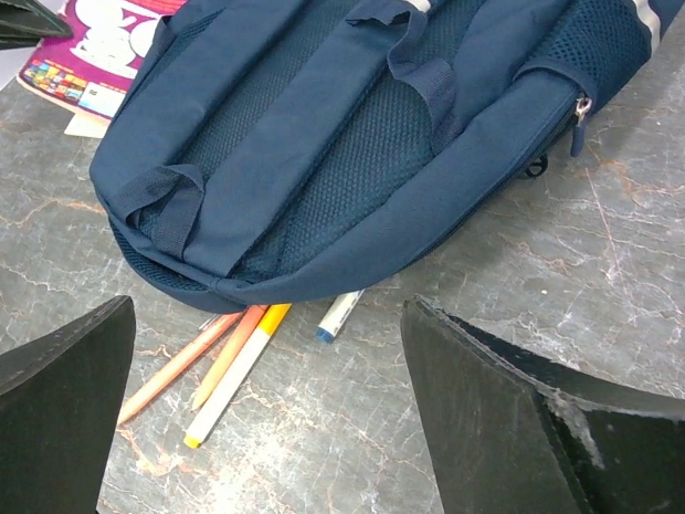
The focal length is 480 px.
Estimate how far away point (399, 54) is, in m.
0.301
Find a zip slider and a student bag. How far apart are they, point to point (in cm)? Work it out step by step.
Zip slider: pixel (586, 102), depth ≈ 28.1 cm
Student bag: pixel (341, 107), depth ≈ 30.6 cm
Gap in the image plane ≈ 14.2 cm
Depth gap = 30.6 − 28.1 = 2.5 cm
Distance = √(gap in the image plane² + depth gap²) = √(14.2² + 2.5²) = 14.4 cm
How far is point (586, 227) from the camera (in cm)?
31.1
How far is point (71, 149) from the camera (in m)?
0.506
